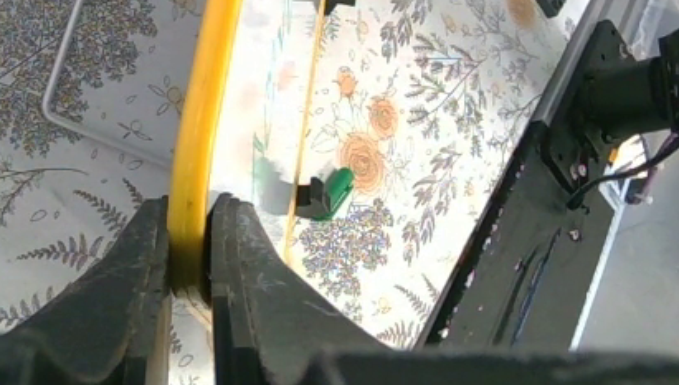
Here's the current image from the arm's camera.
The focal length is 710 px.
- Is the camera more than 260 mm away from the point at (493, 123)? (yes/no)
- yes
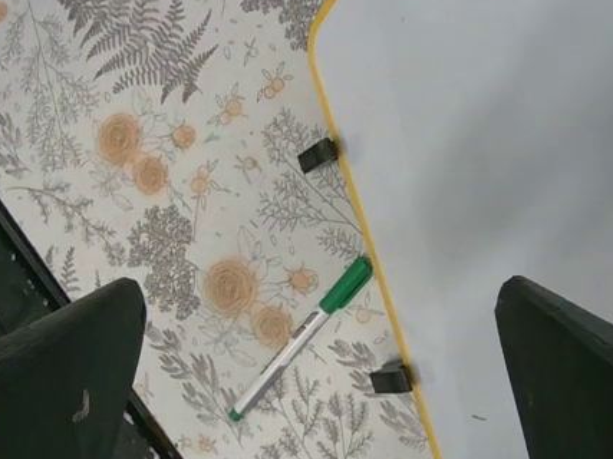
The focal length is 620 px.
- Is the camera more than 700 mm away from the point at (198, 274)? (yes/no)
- no
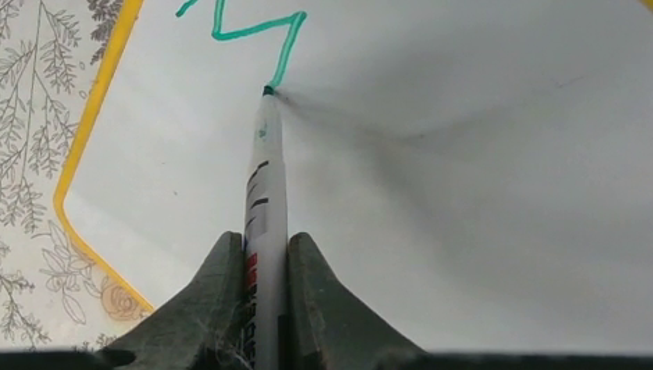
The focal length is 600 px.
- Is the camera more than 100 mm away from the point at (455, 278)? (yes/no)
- yes
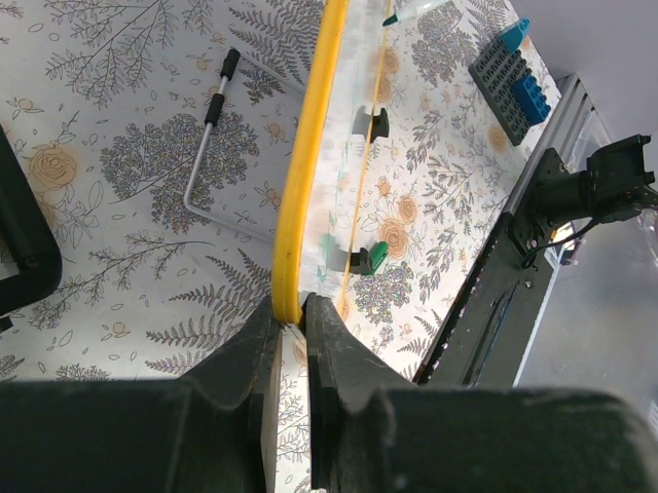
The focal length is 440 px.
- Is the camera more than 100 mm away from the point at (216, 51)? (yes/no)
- yes
